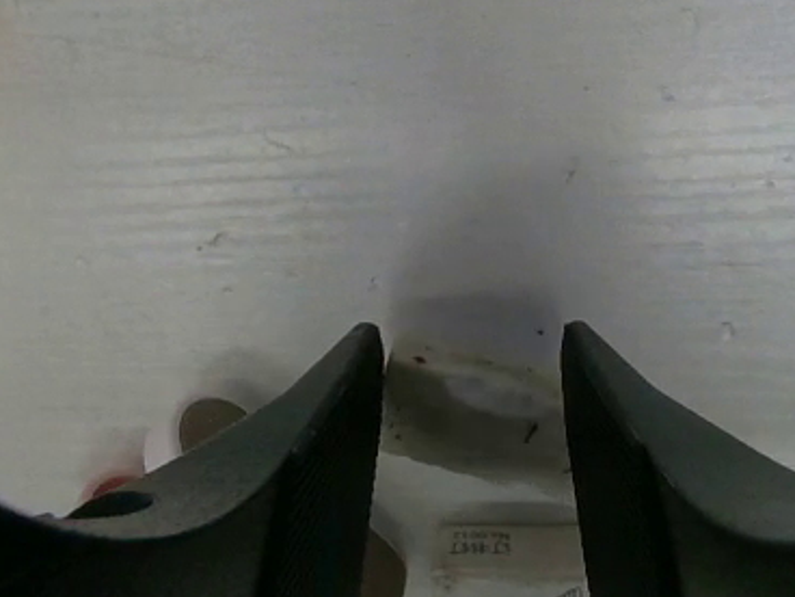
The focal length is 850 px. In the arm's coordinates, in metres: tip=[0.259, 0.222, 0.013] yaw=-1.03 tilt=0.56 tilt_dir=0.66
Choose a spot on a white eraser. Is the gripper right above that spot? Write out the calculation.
White eraser: pixel (467, 405)
Spot straight below the gripper: (475, 311)
Error right in the image ≈ -0.001 m
Error up in the image ≈ -0.013 m
Image right, in the arm's axes = (cos(yaw), sin(yaw)) = (cos(-1.03), sin(-1.03)) = (0.515, -0.857)
Image up, in the arm's axes = (-sin(yaw), cos(yaw)) = (0.857, 0.515)
Move = error right * image right + error up * image up = -0.001 * (0.515, -0.857) + (-0.013) * (0.857, 0.515) = (-0.012, -0.006) m
New position = tip + move = (0.259, 0.222) + (-0.012, -0.006) = (0.247, 0.216) m
Distance to move = sqrt((-0.012)^2 + (-0.006)^2) = 0.013 m
Lined up (within 0.02 m)? 0.013 < 0.02, so yes
